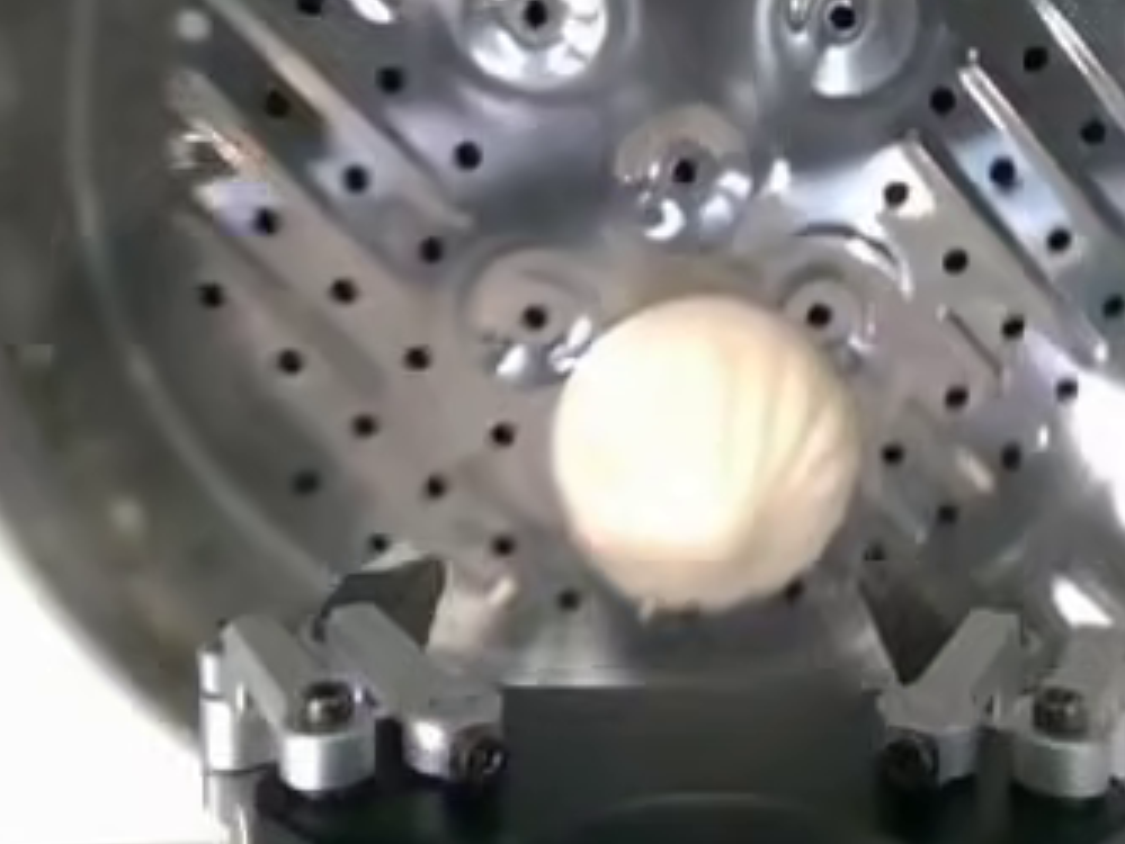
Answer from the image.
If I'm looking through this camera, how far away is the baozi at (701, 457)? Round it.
25 cm
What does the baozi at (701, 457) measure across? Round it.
7 cm
